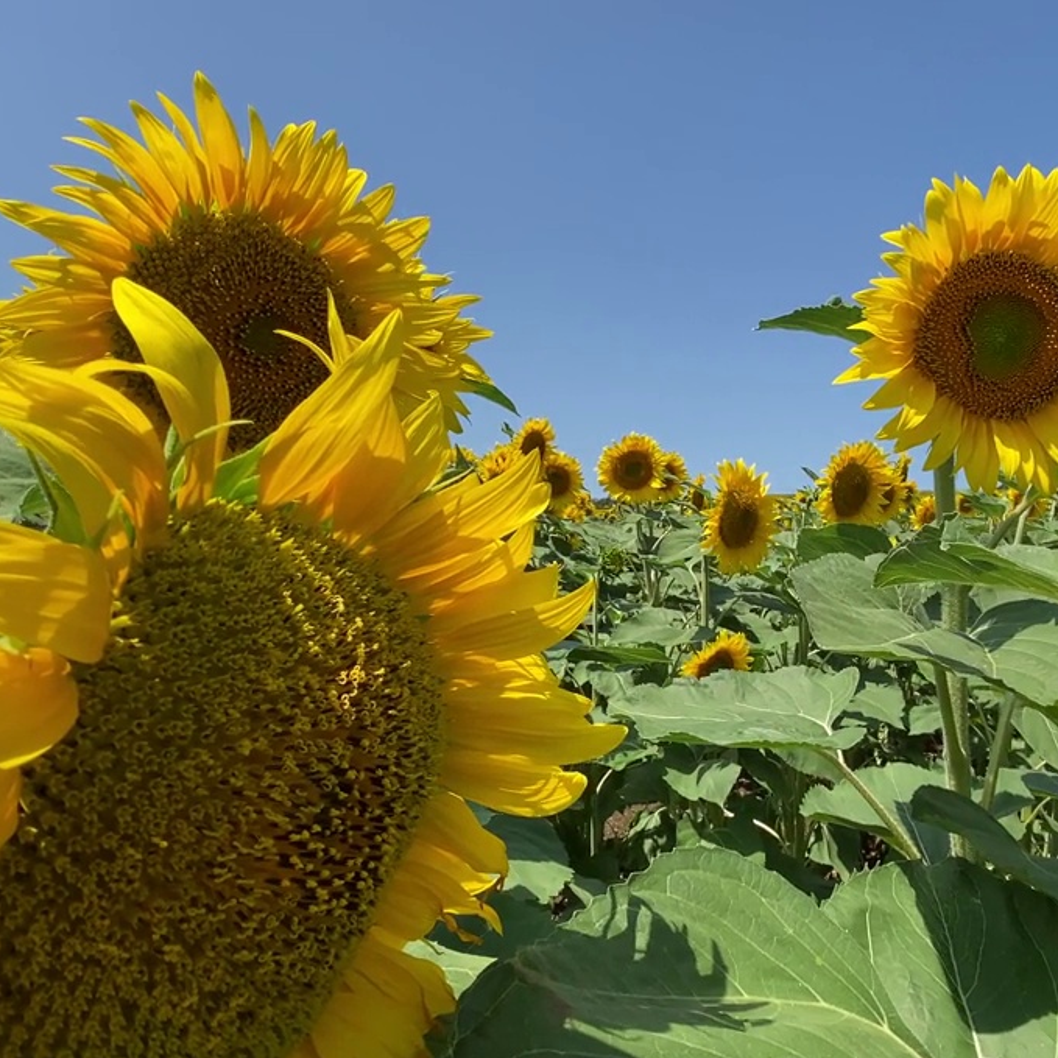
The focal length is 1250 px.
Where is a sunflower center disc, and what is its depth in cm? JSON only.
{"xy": [243, 310], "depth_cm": 57.1}
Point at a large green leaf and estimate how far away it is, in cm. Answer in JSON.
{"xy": [781, 1001], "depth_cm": 37.6}
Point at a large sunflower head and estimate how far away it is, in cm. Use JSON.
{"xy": [239, 262], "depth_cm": 57.4}
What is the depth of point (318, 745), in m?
0.306
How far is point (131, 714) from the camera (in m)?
0.279
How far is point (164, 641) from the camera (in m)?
0.285
